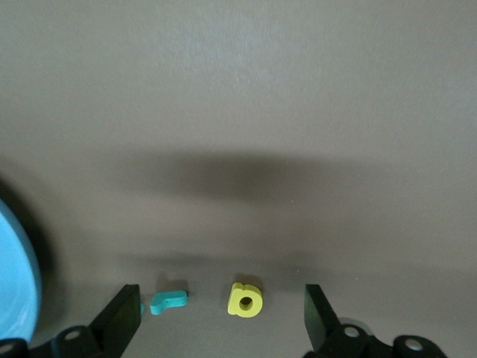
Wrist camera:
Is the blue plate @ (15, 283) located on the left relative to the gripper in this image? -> Yes
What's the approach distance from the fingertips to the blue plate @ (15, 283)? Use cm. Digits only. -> 4.9
